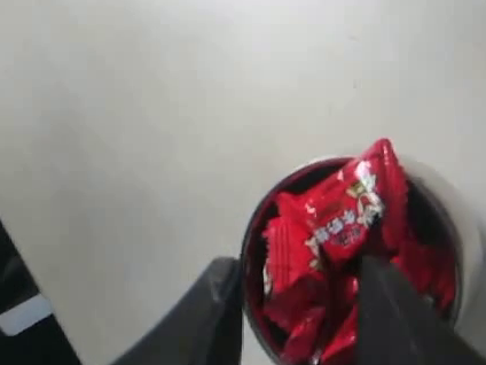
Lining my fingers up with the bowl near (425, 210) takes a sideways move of 3.4cm to the right.
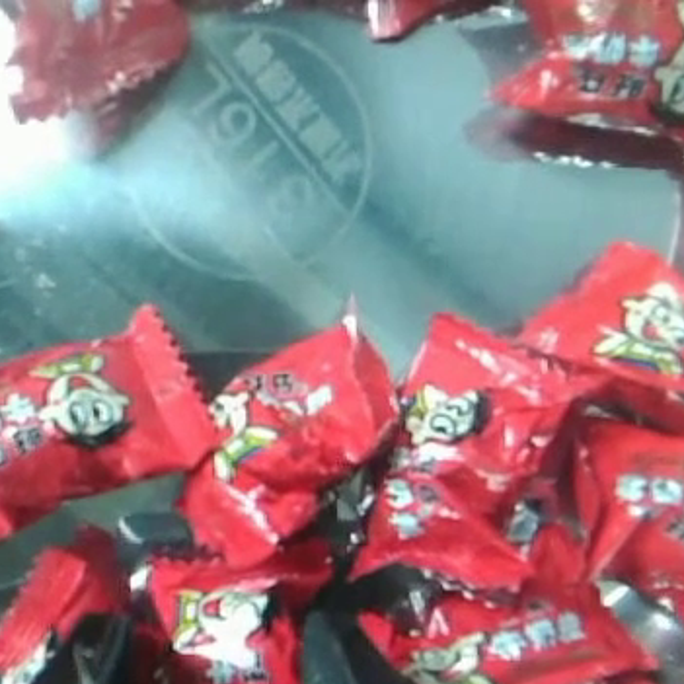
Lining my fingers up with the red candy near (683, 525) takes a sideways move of 6.2cm to the right.
